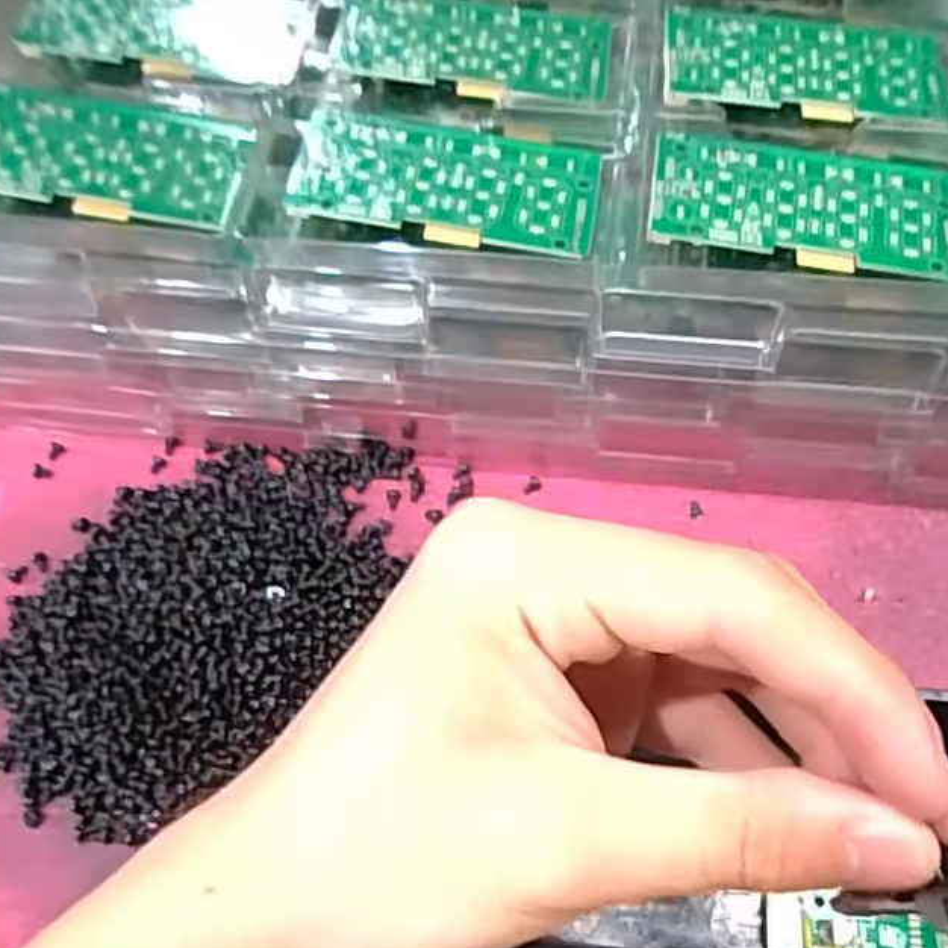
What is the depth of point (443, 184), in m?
0.29
